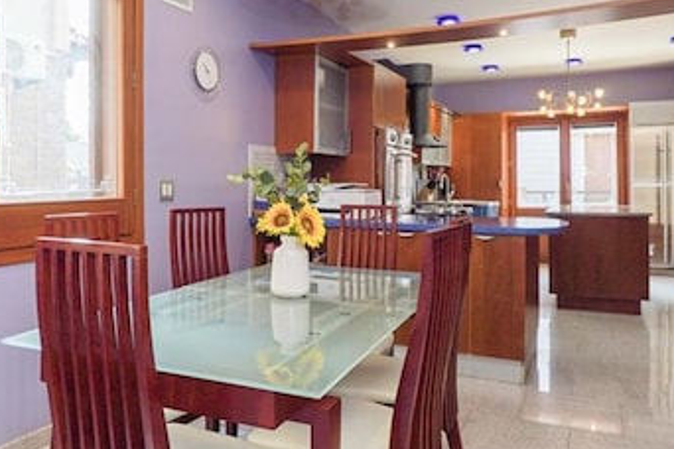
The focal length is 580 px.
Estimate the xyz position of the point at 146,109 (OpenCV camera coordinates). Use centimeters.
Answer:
(-105, -64, 306)

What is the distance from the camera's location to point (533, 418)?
2.99 m

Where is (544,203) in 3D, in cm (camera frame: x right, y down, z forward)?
(288, -33, 843)

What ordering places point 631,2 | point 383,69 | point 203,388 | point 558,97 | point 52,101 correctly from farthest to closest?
point 558,97 > point 383,69 > point 631,2 > point 52,101 > point 203,388

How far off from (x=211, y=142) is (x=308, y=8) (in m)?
1.80

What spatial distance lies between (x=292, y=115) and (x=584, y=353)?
2581 mm

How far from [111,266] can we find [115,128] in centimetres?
199

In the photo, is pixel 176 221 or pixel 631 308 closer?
pixel 176 221

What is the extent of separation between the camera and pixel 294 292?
2124 mm

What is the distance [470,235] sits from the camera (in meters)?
1.89

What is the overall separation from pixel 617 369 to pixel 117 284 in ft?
11.4

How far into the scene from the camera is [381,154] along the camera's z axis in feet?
17.1

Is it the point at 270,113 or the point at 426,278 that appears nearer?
the point at 426,278

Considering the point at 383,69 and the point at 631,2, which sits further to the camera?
the point at 383,69

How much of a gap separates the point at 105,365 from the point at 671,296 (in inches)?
242

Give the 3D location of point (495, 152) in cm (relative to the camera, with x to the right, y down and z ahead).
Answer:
(219, -104, 828)

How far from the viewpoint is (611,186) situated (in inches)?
318

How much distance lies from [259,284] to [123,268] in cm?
126

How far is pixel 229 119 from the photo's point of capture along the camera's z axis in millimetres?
3804

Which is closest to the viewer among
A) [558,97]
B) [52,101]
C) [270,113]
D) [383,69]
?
[52,101]

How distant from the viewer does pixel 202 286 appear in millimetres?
2322

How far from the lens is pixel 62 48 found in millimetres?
2611

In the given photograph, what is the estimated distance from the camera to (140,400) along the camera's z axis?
1.20 metres
